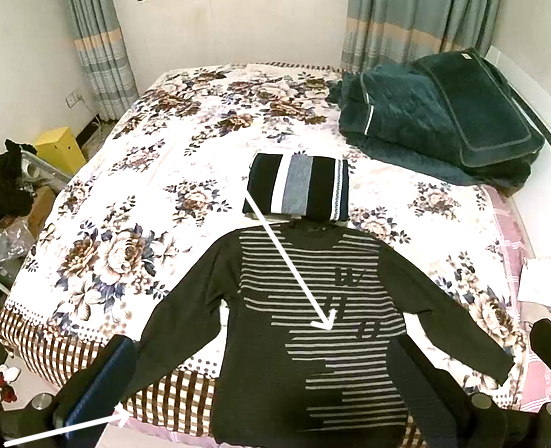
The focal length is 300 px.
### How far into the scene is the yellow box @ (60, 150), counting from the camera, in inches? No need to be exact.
58 in

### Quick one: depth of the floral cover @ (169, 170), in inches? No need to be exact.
41 in

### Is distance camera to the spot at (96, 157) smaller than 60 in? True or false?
True

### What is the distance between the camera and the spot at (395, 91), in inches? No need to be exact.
42 in

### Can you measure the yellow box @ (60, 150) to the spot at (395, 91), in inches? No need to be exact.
71 in

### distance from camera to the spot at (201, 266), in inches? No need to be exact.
31 in

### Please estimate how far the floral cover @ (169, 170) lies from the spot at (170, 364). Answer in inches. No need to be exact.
27 in

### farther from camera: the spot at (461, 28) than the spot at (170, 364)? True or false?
True

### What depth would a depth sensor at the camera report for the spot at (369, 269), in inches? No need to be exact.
32 in

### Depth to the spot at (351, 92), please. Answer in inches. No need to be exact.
46 in

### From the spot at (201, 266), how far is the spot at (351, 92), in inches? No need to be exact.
36 in

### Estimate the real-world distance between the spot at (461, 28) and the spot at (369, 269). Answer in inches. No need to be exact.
62 in

